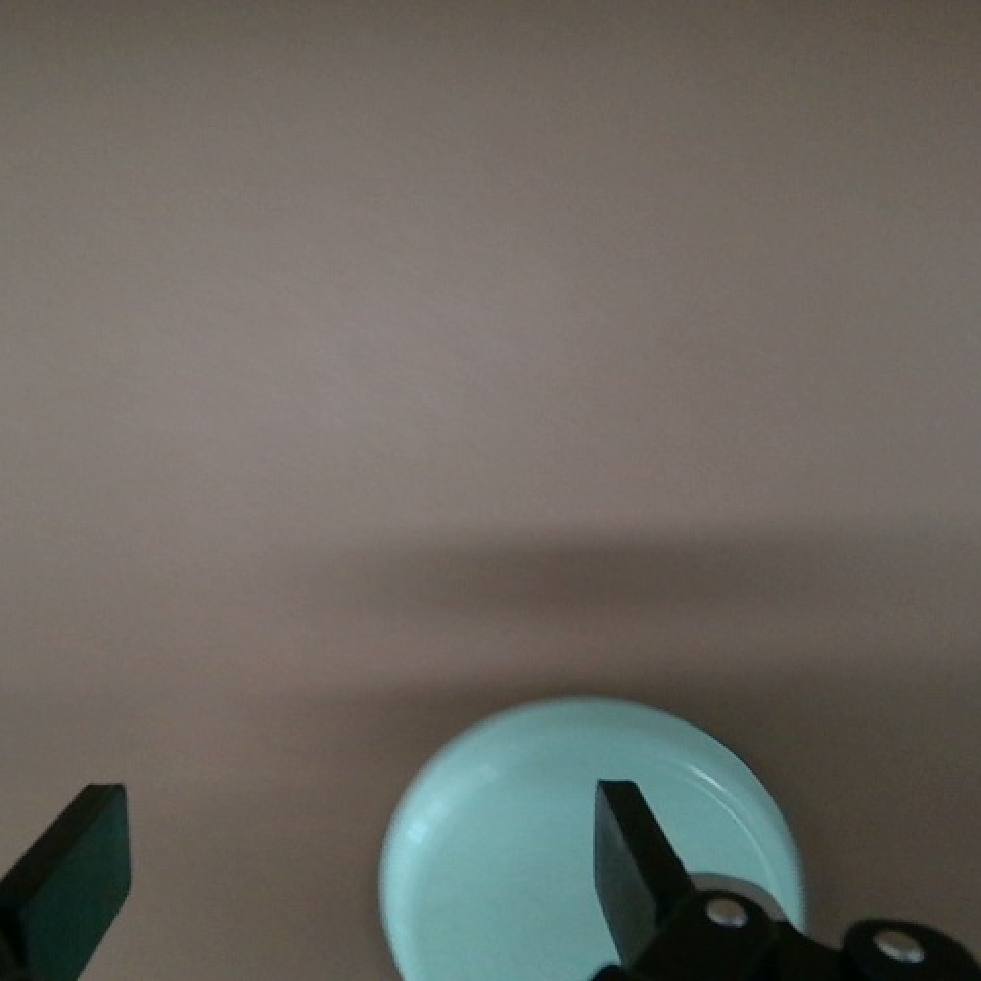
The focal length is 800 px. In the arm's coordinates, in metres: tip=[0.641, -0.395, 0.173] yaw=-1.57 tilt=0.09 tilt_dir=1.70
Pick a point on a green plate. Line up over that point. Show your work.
Green plate: pixel (489, 883)
Spot straight below the gripper: (426, 600)
Offset right in the image ≈ 0.027 m
Offset up in the image ≈ -0.116 m
Image right, in the arm's axes = (cos(yaw), sin(yaw)) = (cos(-1.57), sin(-1.57)) = (0.001, -1.000)
Image up, in the arm's axes = (-sin(yaw), cos(yaw)) = (1.000, 0.001)
Move = offset right * image right + offset up * image up = 0.027 * (0.001, -1.000) + (-0.116) * (1.000, 0.001) = (-0.116, -0.027) m
Goal = tip + move = (0.641, -0.395) + (-0.116, -0.027) = (0.525, -0.422) m
Length of the move = sqrt((-0.116)^2 + (-0.027)^2) = 0.119 m
Lined up before the move (within 0.02 m)? 0.119 >= 0.02, so no
